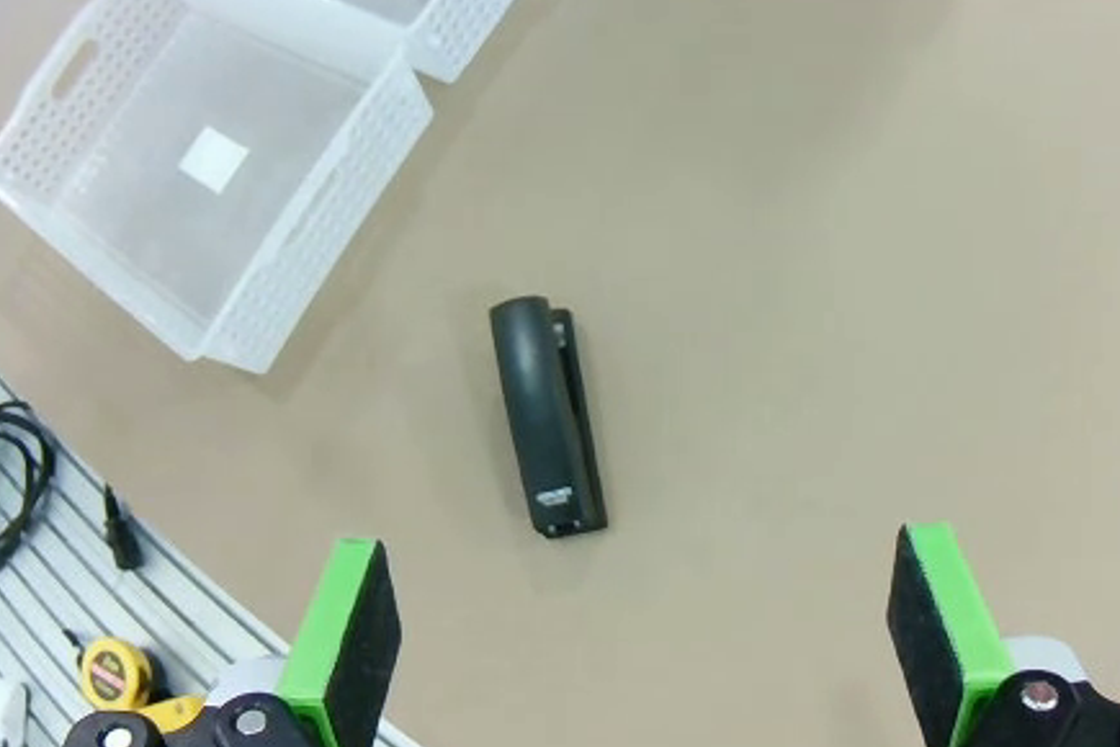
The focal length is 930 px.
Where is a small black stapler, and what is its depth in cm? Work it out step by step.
Pixel: (544, 413)
Opposite edges: (527, 298), (568, 534)
Apparent size = sqrt((568 - 527)**2 + (534 - 298)**2) = 240 px
True size ~ 11.6 cm
Distance from the camera = focal length * true size / apparent size = 930 * 11.6 / 240 = 45.0 cm
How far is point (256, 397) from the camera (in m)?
0.53
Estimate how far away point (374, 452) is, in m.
0.50
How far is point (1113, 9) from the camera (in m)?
0.50
